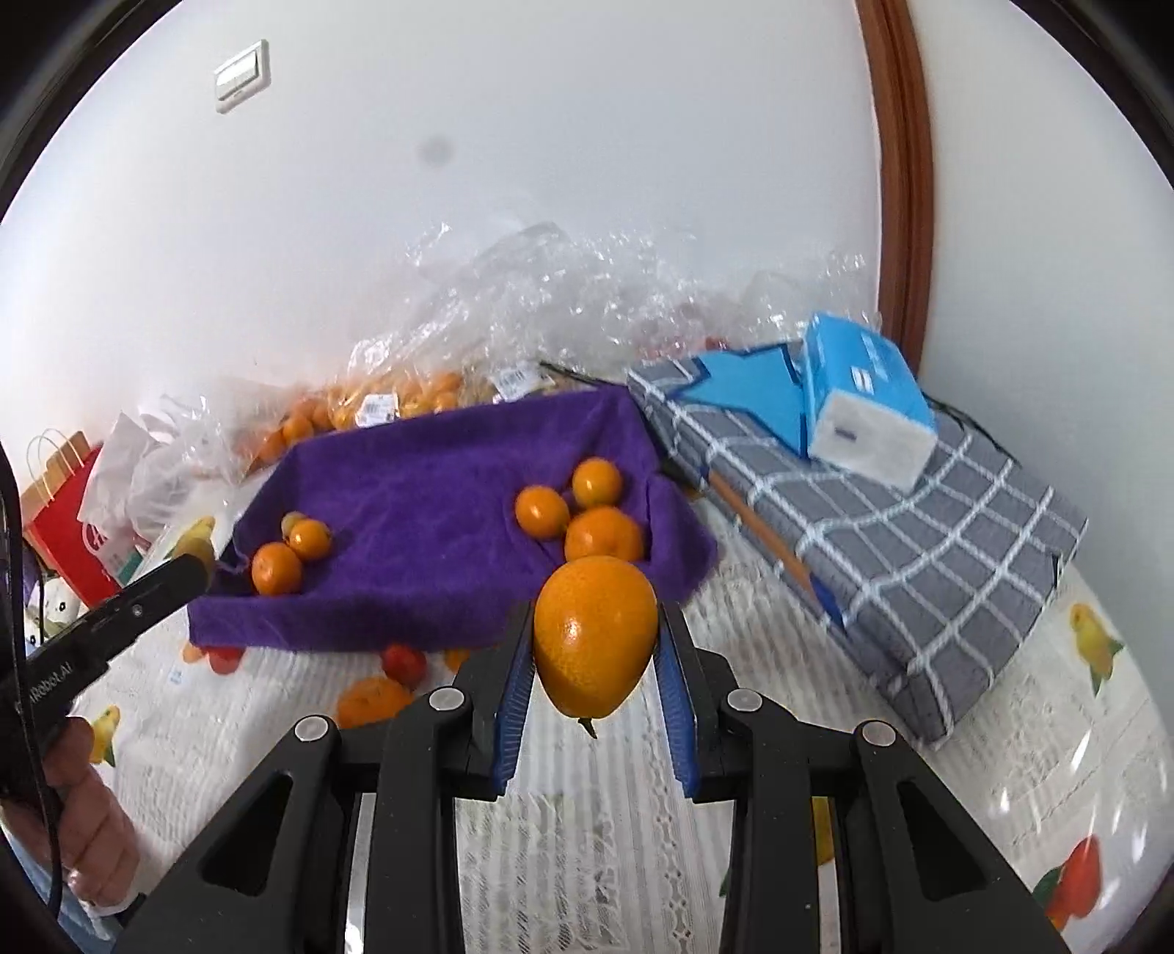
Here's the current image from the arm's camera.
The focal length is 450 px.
[request] If the small red fruit at 405,664 and the large orange at 596,624 swapped places, which one would move leftward in the picture, the large orange at 596,624 or the small red fruit at 405,664?
[reply] the large orange
[request] In which direction, leftward or rightward from the camera, would a sideways sweep of the large orange at 596,624 bring it into contact with the small red fruit at 405,664?
[reply] leftward
[request] Does reaching the oval orange fruit at 540,511 with the camera take a longer move than reaching the large orange at 596,624?
[reply] yes
